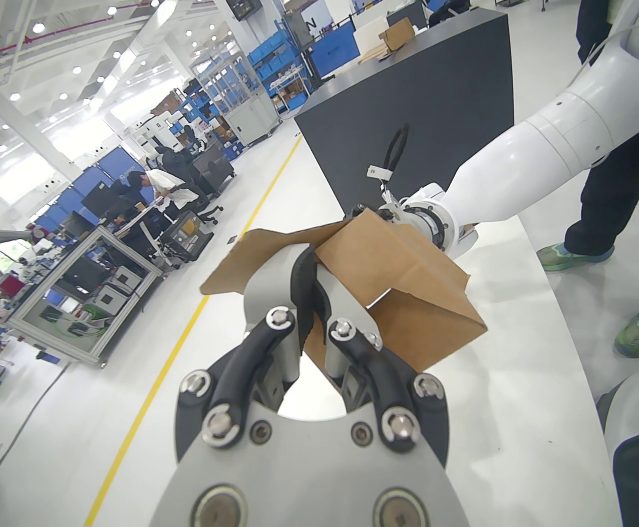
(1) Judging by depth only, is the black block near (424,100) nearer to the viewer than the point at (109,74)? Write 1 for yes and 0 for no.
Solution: 1
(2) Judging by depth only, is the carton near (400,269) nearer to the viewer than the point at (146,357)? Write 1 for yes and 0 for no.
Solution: 1
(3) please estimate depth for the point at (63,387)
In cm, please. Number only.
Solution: 247.5
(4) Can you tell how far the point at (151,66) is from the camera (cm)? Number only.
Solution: 533.4
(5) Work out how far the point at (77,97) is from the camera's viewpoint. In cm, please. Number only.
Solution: 483.0
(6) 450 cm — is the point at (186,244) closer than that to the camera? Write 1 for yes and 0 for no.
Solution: 1
